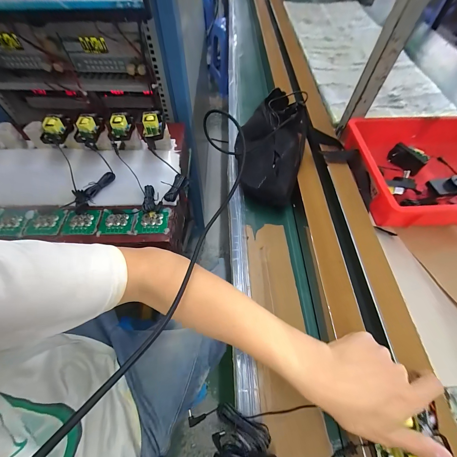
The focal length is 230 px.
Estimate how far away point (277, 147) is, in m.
0.47
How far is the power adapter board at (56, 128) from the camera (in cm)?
52.4
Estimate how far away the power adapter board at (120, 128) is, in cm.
52.2
